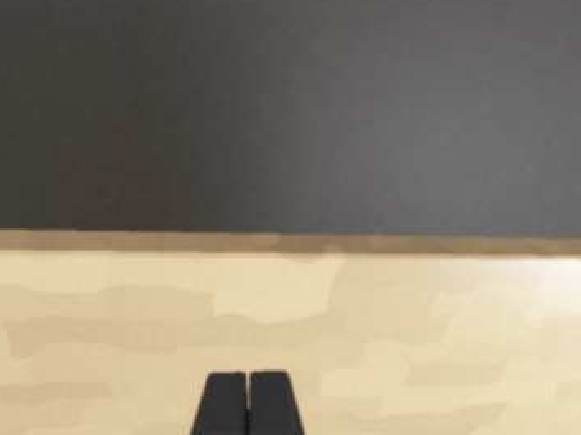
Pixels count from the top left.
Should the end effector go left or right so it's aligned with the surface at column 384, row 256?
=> Right
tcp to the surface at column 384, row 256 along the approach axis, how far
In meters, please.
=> 0.134 m
